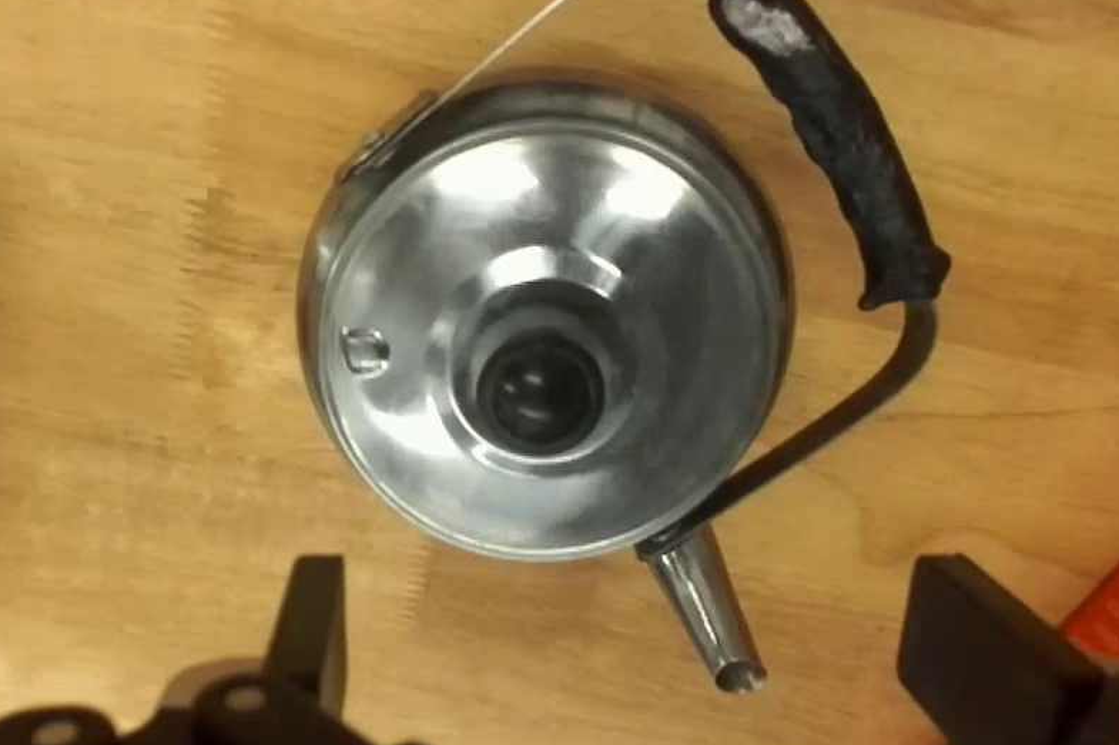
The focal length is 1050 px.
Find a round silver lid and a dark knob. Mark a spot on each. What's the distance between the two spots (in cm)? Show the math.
Round silver lid: pixel (552, 325), depth ≈ 20.8 cm
Dark knob: pixel (539, 396), depth ≈ 20.8 cm
Offset across the image ≈ 1.4 cm
Depth offset = 20.8 − 20.8 = 0.0 cm
Straight-line distance = √(offset across the image² + depth offset²) = √(1.4² + 0.0²) = 1.4 cm
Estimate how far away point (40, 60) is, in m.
0.27
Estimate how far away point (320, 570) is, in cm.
14.9
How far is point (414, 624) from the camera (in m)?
0.34
